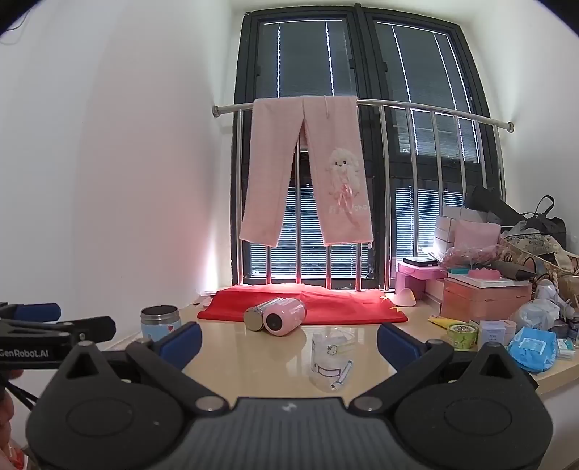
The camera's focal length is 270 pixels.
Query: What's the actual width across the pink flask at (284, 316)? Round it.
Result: 8 cm
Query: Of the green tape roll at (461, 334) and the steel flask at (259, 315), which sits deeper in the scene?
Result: the steel flask
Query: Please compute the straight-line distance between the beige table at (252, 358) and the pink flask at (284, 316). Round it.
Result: 15 cm
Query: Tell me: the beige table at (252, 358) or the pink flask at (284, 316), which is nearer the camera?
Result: the beige table
